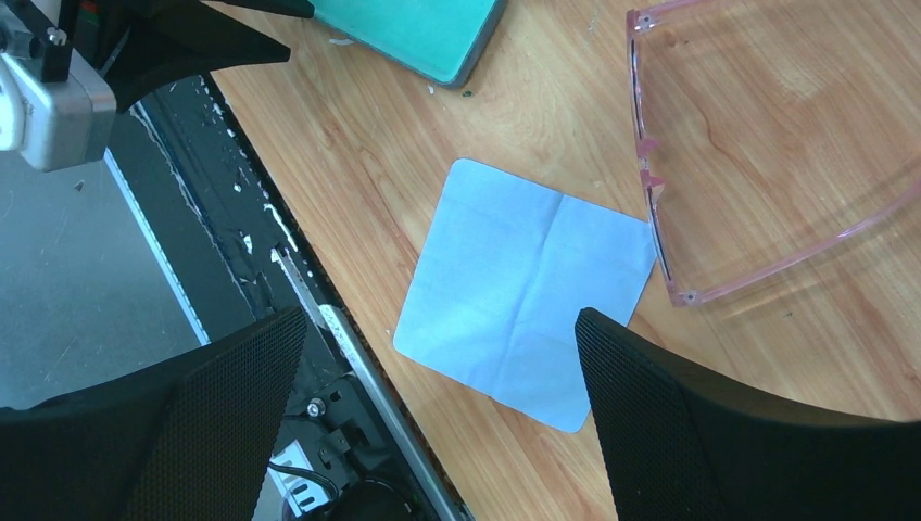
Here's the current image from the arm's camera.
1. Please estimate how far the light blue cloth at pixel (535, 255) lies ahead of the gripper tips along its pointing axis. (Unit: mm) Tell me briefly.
About 104 millimeters along the axis.
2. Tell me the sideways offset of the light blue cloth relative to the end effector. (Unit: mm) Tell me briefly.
54 millimeters to the right, roughly.
